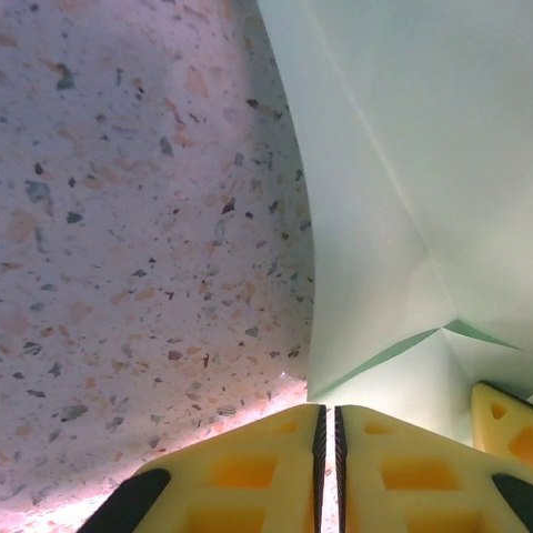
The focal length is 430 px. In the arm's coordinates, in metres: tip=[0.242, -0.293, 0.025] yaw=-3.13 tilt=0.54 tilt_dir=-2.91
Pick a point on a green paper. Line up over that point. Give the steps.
Green paper: pixel (492, 166)
Spot straight below the gripper: (301, 389)
Gap right in the picture ≈ 0.044 m
Gap up in the picture ≈ 0.051 m
Picture right, in the arm's axes = (cos(yaw), sin(yaw)) = (cos(-3.13), sin(-3.13)) = (-1.000, -0.012)
Picture up, in the arm's axes = (-sin(yaw), cos(yaw)) = (0.012, -1.000)
Move = gap right × picture right + gap up × picture up = 0.044 × (-1.000, -0.012) + 0.051 × (0.012, -1.000) = (-0.043, -0.052) m
New position = tip + move = (0.242, -0.293) + (-0.043, -0.052) = (0.199, -0.345) m
Distance to move = √((-0.043)² + (-0.052)²) = 0.067 m
Already lined up (within 0.02 m)? 0.067 ≥ 0.02, so no
